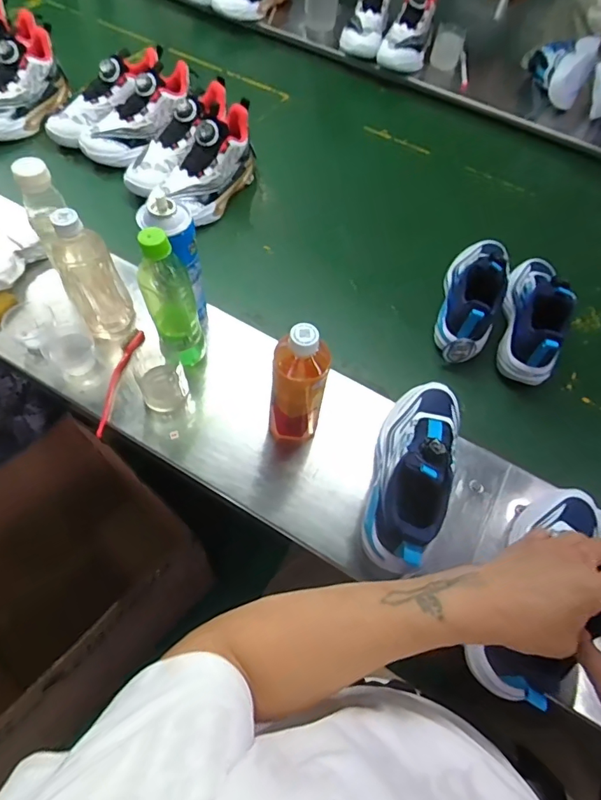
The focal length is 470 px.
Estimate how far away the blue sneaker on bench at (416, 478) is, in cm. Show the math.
Opposite edges: (429, 382), (393, 574)
True span ≈ 22.5 cm
Span in the image = sqrt((429 - 393)^2 + (574 - 382)^2) = 195 px
Distance from the camera = focal length * true span / span in the image = 470 * 22.5 / 195 = 54.2 cm
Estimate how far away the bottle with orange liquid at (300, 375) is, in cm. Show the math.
Opposite edges: (305, 323), (294, 443)
True span ≈ 14.0 cm
Span in the image = sqrt((305 - 294)^2 + (443 - 323)^2) = 121 px
Distance from the camera = focal length * true span / span in the image = 470 * 14.0 / 121 = 54.4 cm
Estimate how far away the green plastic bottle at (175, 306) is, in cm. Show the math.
Opposite edges: (144, 229), (195, 365)
True span ≈ 17.8 cm
Span in the image = sqrt((195 - 144)^2 + (365 - 229)^2) = 145 px
Distance from the camera = focal length * true span / span in the image = 470 * 17.8 / 145 = 57.7 cm
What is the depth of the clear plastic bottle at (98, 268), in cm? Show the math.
Opposite edges: (57, 209), (122, 344)
True span ≈ 19.5 cm
Span in the image = sqrt((122 - 57)^2 + (344 - 209)^2) = 150 px
Distance from the camera = focal length * true span / span in the image = 470 * 19.5 / 150 = 61.1 cm
